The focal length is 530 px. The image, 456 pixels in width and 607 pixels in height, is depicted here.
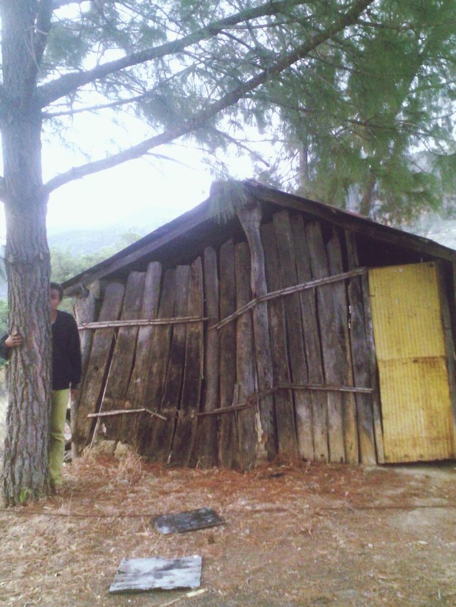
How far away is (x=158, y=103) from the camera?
4.64 m

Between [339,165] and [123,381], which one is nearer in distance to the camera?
[339,165]

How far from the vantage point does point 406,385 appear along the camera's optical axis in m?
6.02

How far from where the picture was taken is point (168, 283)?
278 inches

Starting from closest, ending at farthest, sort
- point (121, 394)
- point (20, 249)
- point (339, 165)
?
point (20, 249) < point (339, 165) < point (121, 394)

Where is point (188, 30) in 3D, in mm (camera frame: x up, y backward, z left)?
(2218, -4293, 326)

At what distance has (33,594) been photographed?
3.18 meters

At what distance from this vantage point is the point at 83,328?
22.9 ft

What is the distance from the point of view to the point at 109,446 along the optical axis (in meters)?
6.46

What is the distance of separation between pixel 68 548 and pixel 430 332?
4.37m

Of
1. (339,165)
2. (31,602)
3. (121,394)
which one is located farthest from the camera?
(121,394)

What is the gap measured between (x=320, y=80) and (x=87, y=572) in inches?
172

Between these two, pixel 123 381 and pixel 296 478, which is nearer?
pixel 296 478

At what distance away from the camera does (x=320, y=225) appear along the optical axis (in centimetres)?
649

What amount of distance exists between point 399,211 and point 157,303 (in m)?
5.04

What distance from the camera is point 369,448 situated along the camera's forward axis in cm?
593

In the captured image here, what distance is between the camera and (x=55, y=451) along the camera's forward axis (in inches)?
199

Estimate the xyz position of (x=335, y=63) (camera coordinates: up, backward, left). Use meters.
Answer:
(2.13, -4.71, -0.95)

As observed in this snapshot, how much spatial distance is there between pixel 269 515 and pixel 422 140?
154 inches

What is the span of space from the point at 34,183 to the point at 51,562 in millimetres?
3087

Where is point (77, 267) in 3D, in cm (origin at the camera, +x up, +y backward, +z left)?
(127, -1830, 524)

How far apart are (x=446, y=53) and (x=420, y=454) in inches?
160

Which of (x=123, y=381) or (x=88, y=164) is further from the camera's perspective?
(x=123, y=381)
